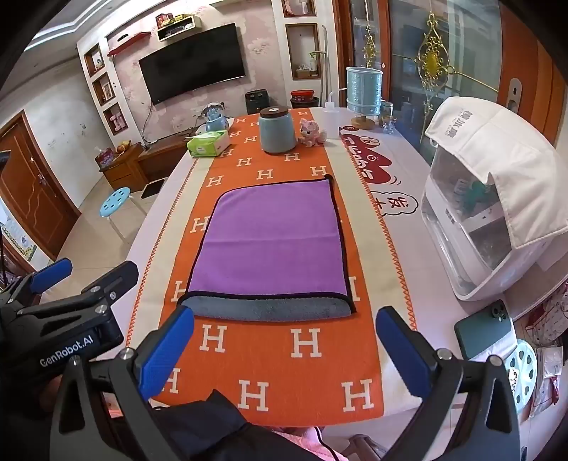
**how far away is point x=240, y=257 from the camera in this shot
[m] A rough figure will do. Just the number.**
0.41

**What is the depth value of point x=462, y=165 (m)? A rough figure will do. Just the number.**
0.27

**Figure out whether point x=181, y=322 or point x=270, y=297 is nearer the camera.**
point x=181, y=322

